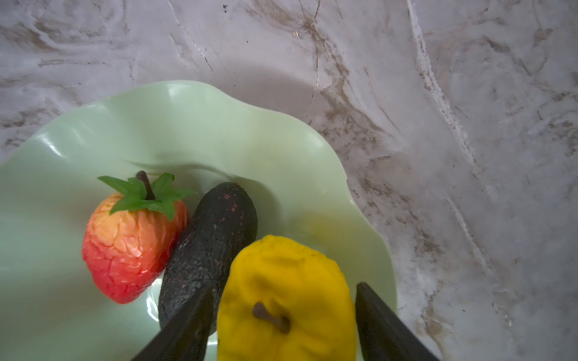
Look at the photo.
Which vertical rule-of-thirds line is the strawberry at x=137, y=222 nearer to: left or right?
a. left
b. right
a
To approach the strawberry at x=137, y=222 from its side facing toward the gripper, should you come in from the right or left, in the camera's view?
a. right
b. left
a
